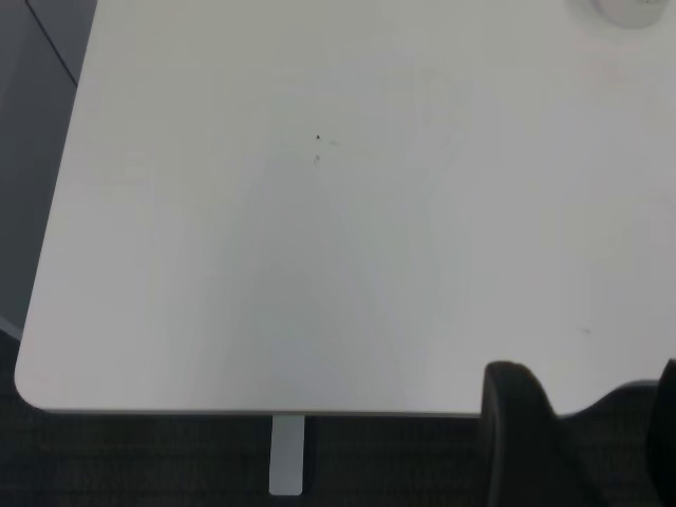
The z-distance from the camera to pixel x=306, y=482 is 1306 mm.
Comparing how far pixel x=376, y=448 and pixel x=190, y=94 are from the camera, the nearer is pixel x=190, y=94.
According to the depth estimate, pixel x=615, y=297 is 491 mm from the camera.
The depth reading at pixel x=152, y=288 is 500 mm.
